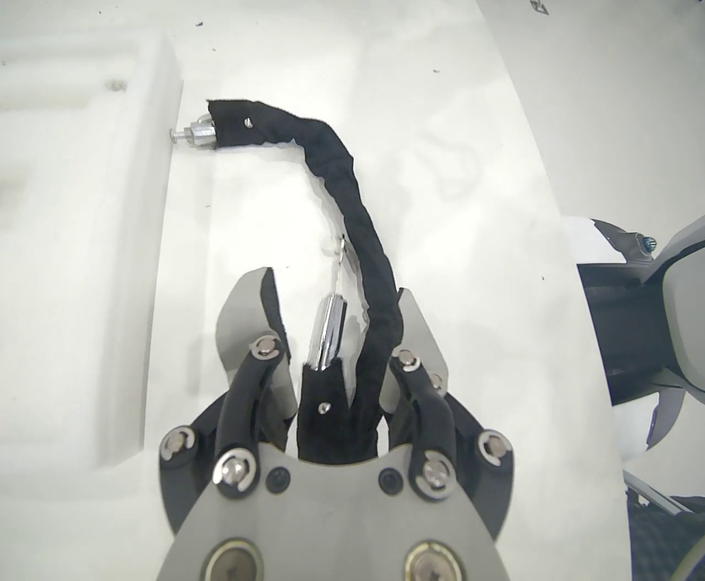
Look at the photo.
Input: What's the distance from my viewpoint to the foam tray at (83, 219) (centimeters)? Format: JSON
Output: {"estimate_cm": 15.0}
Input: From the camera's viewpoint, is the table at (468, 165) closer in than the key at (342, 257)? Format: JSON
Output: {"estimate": false}
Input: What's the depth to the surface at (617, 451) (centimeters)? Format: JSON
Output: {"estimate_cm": 20.2}
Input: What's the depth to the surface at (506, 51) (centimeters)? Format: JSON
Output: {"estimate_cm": 131.6}
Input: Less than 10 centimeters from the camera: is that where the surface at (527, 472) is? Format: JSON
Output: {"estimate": false}
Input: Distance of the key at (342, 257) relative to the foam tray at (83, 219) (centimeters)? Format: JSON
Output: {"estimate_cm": 16.8}
